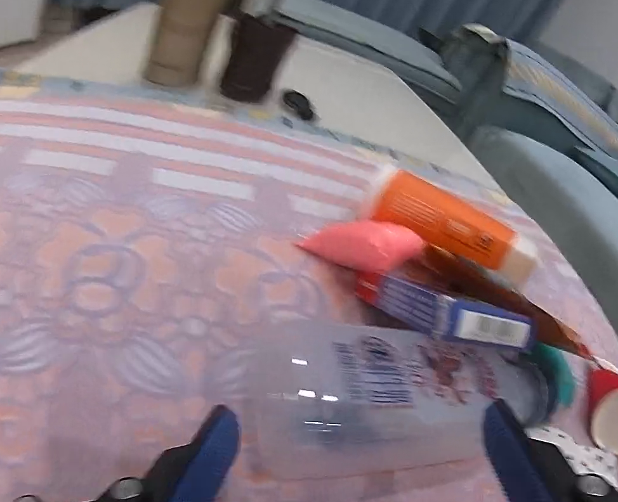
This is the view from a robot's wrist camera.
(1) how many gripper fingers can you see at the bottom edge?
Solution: there are two gripper fingers at the bottom edge.
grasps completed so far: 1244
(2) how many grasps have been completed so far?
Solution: 1244 grasps
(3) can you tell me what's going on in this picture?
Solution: a gripper is facing a pile of small items, including a clear plastic container, a box and a pink packet, on a patterned pink cloth, with sofas in the background.
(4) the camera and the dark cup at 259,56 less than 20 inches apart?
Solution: yep
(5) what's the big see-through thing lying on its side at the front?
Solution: it's a clear plastic bottle or jar with printing on it.
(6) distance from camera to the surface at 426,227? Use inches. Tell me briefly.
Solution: From the viewpoint of this photo, the surface at 426,227 is 9.2 inches away.
